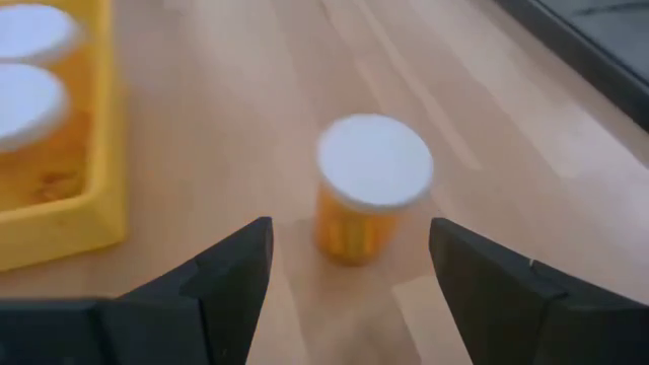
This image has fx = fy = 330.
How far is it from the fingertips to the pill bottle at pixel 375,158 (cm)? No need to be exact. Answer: about 3 cm
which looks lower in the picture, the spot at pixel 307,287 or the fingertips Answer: the spot at pixel 307,287
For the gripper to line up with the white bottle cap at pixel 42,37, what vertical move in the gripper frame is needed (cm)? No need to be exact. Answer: up by 6 cm
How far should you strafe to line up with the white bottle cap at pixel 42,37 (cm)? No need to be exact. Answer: left by 14 cm
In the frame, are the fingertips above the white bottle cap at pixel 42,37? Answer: no
